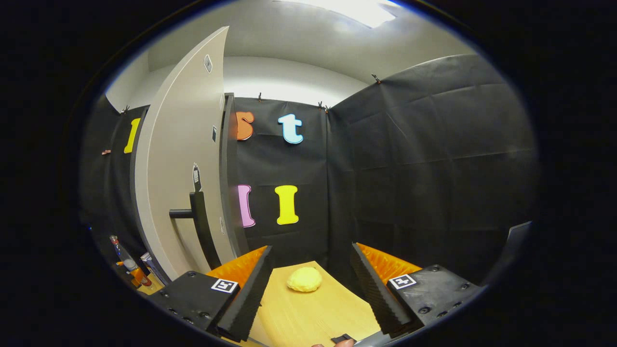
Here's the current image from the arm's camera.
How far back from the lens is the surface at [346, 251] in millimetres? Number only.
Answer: 865
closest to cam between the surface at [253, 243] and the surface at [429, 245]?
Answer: surface at [429, 245]
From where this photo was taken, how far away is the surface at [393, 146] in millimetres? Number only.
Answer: 595
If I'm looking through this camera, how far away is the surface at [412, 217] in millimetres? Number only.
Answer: 504
